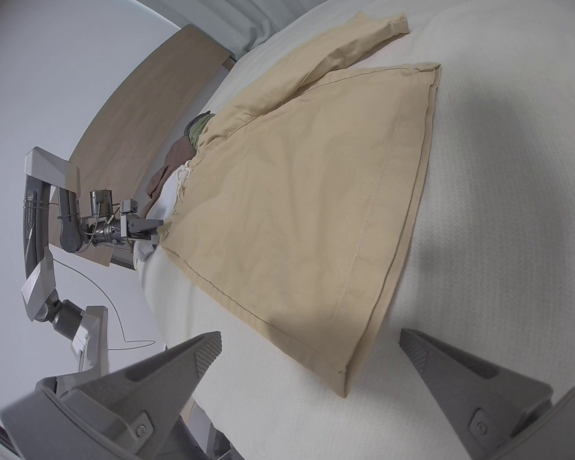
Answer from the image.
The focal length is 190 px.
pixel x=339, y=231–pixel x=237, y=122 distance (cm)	26.6
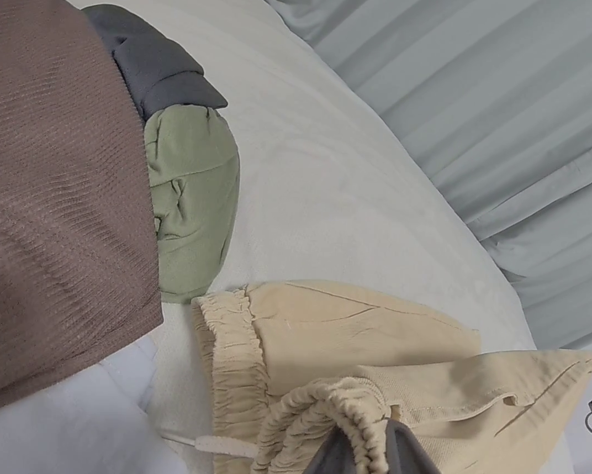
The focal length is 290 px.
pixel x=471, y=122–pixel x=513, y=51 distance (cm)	31.0
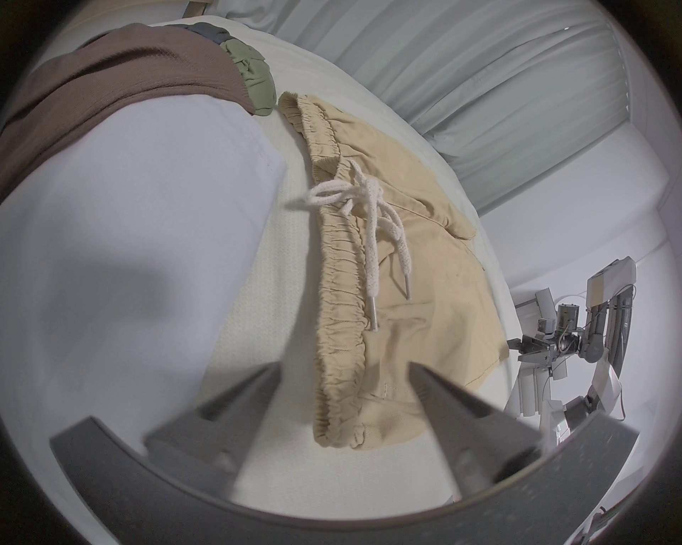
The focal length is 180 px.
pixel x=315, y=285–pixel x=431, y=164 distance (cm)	70.4
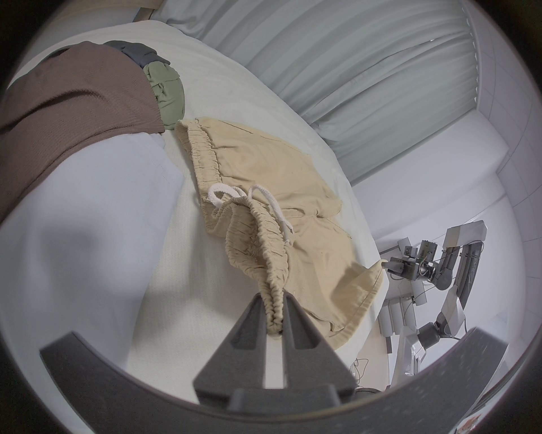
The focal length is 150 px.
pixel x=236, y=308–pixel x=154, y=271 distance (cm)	8.1
